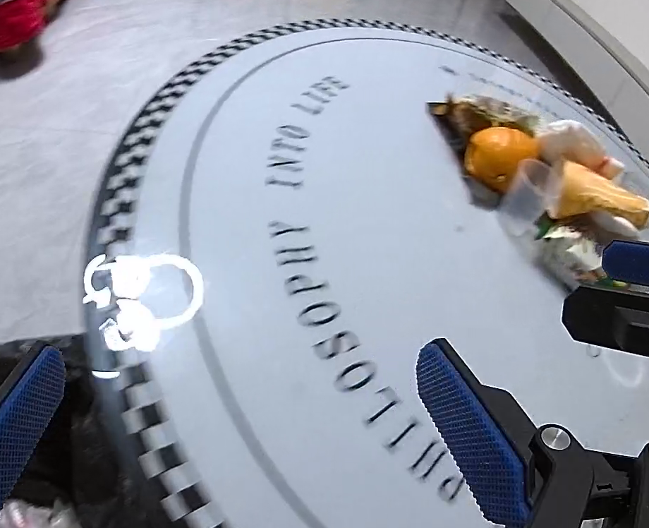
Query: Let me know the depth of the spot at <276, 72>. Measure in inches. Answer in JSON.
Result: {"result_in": 16.1}
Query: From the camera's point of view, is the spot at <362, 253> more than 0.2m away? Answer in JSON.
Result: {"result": true}
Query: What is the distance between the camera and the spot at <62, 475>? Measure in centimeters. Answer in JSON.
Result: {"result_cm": 41.9}
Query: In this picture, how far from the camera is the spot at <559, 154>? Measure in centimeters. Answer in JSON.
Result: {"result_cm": 32.4}
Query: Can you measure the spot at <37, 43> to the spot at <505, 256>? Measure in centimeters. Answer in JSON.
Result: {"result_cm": 144.7}
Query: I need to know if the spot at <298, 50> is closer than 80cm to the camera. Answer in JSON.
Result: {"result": true}
